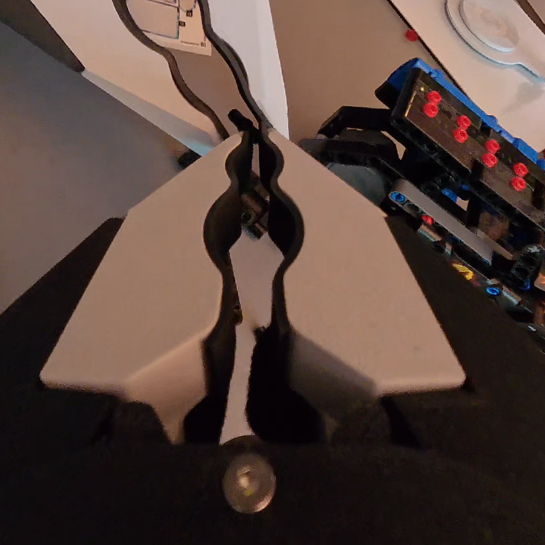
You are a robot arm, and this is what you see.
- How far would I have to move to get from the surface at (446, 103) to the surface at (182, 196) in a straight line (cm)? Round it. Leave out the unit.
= 13
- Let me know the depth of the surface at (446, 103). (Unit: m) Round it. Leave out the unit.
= 0.17
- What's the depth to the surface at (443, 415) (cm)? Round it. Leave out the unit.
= 7
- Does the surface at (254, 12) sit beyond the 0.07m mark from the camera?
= Yep.
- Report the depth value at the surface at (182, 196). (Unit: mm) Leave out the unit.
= 98
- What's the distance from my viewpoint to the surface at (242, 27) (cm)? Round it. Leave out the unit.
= 13
